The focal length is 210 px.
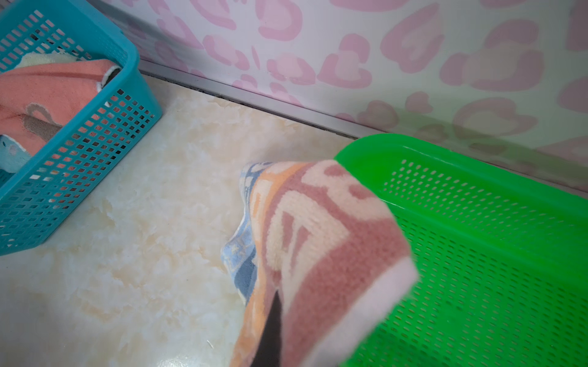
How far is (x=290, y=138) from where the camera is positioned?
0.321 metres

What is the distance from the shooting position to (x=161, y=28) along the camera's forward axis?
315 millimetres

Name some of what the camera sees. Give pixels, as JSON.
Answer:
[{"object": "light-blue-and-cream towel", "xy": [9, 155]}]

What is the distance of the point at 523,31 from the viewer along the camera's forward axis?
0.158 metres

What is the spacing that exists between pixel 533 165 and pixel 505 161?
2.9cm

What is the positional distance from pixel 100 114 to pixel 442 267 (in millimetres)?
462

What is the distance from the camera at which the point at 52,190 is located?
27.5 cm

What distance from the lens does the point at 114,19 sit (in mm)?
338

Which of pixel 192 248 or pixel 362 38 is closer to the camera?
pixel 362 38

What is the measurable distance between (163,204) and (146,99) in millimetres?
149

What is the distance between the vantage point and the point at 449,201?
0.229 metres

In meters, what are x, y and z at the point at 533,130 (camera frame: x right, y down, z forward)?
(0.265, -0.055, 0.226)

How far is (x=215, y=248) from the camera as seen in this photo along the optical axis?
0.957 ft

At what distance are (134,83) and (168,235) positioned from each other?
0.657ft

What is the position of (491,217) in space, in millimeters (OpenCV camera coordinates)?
(211, 34, 217)

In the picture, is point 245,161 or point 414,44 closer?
point 414,44

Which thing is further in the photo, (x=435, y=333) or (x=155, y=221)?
(x=155, y=221)

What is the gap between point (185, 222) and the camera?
30.6 cm
